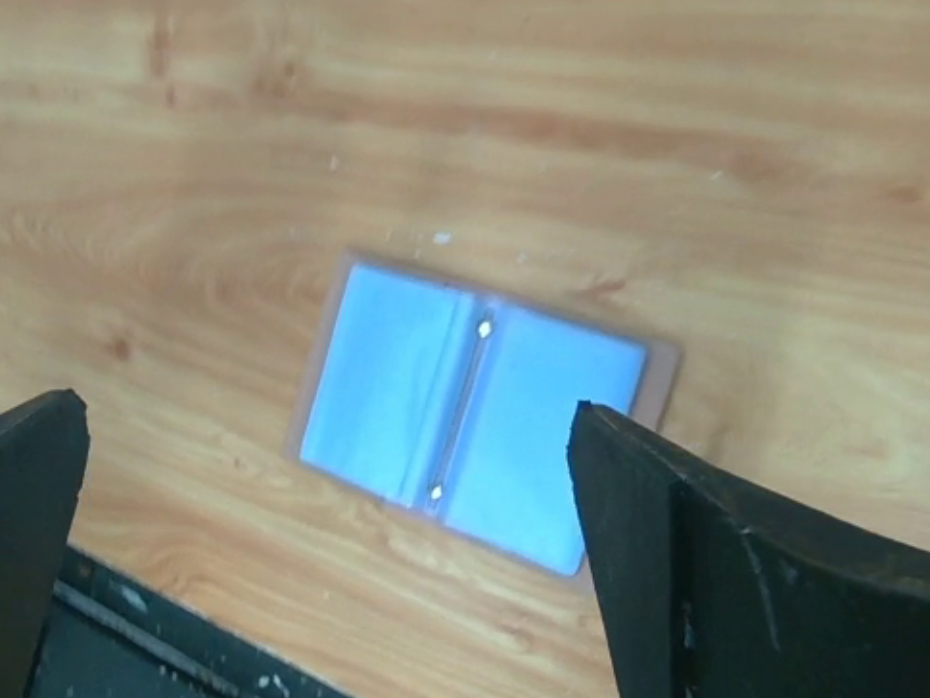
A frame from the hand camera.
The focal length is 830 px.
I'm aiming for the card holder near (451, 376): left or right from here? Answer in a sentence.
To center on the card holder near (451, 376), the arm must translate right.

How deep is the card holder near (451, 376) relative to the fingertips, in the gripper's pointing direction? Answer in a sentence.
Moving straight along its axis, the tool tip reaches the level of the card holder near (451, 376) after 12.4 cm.

